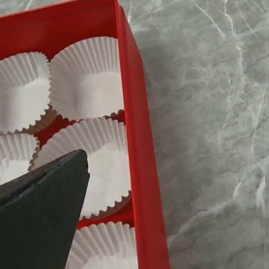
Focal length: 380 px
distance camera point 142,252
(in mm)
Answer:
Looks like 177 millimetres.
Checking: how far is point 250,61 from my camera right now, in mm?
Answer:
About 302 millimetres.
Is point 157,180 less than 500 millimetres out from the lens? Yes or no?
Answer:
Yes
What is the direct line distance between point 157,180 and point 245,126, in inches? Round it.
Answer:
3 inches
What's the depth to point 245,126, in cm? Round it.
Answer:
27 centimetres or so.
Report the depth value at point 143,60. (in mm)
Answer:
Roughly 334 millimetres.
